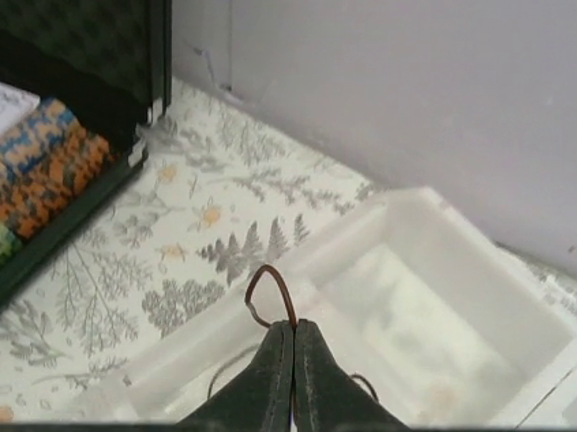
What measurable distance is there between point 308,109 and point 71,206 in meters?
0.213

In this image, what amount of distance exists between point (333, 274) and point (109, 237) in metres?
0.178

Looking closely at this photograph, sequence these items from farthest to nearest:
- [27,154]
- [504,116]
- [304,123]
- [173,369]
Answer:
[304,123] > [27,154] > [504,116] > [173,369]

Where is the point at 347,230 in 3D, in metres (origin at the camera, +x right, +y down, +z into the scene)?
(0.042, 0.011, 0.384)

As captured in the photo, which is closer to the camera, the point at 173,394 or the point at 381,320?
the point at 173,394

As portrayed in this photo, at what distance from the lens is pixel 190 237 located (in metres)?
0.427

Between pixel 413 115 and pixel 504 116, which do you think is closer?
pixel 504 116

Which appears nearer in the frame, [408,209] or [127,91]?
[408,209]

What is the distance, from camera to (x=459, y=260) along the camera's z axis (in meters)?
0.360

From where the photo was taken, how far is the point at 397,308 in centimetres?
39.4

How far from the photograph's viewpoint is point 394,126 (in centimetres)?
44.0

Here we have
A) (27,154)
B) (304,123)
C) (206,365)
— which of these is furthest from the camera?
(304,123)

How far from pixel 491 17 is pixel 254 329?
25.1 cm

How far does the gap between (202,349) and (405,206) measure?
0.170 m

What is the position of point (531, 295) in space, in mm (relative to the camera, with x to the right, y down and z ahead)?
(149, 48, 320)

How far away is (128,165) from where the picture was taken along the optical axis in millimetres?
429

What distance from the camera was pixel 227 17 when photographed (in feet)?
1.512

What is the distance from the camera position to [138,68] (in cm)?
42.7

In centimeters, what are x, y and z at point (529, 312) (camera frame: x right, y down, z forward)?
(15.1, 6.1, 32.7)

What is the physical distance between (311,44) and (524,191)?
0.659 feet

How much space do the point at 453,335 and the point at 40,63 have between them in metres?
0.408

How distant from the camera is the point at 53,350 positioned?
36.9cm

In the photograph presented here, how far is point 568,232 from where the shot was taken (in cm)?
41.4
